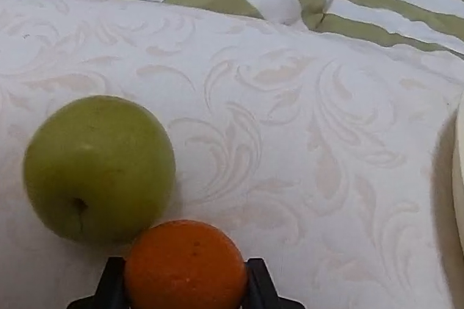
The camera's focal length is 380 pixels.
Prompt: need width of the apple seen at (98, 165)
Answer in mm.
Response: 51

